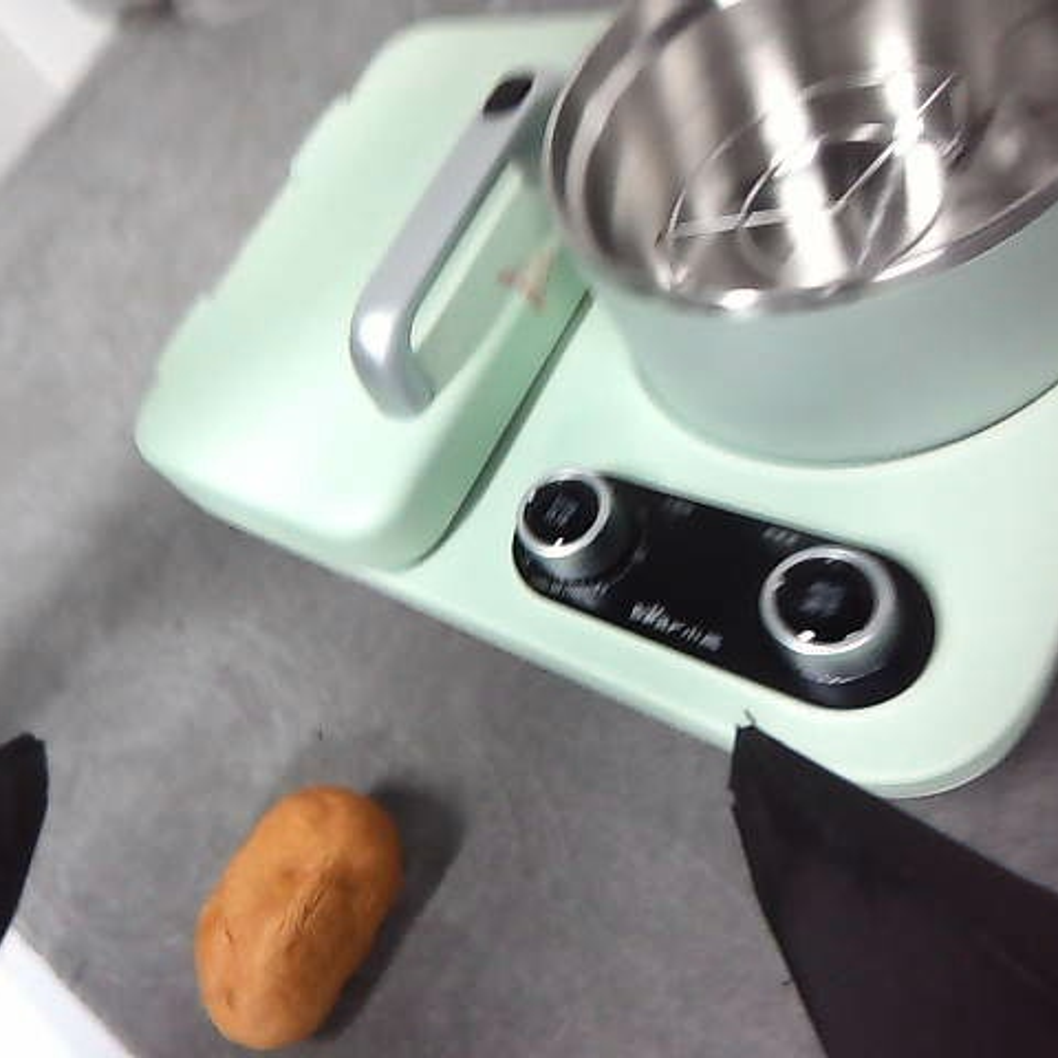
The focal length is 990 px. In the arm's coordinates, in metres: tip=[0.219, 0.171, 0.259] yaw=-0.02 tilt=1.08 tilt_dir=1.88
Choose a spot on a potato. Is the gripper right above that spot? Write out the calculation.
Potato: at (289, 920)
Going straight down, the gripper lands at: (806, 1034)
Error right in the picture ≈ -0.148 m
Error up in the picture ≈ 0.037 m
Picture right, in the arm's axes = (cos(yaw), sin(yaw)) = (cos(-0.02), sin(-0.02)) = (1.000, -0.020)
Picture up, in the arm's axes = (-sin(yaw), cos(yaw)) = (0.020, 1.000)
Move = error right × picture right + error up × picture up = -0.148 × (1.000, -0.020) + 0.037 × (0.020, 1.000) = (-0.147, 0.040) m
Goal = tip + move = (0.219, 0.171) + (-0.147, 0.040) = (0.072, 0.211) m
Distance to move = √((-0.147)² + 0.040²) = 0.152 m
Lined up (within 0.02 m)? 0.152 ≥ 0.02, so no
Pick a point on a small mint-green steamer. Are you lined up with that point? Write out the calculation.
Small mint-green steamer: at (265, 428)
Going straight down, the gripper lands at: (806, 1034)
Error right in the picture ≈ -0.136 m
Error up in the picture ≈ 0.211 m
Picture right, in the arm's axes = (cos(yaw), sin(yaw)) = (cos(-0.02), sin(-0.02)) = (1.000, -0.020)
Picture up, in the arm's axes = (-sin(yaw), cos(yaw)) = (0.020, 1.000)
Move = error right × picture right + error up × picture up = -0.136 × (1.000, -0.020) + 0.211 × (0.020, 1.000) = (-0.132, 0.214) m
Goal = tip + move = (0.219, 0.171) + (-0.132, 0.214) = (0.087, 0.385) m
Distance to move = √((-0.132)² + 0.214²) = 0.251 m
Lined up (within 0.02 m)? 0.251 ≥ 0.02, so no
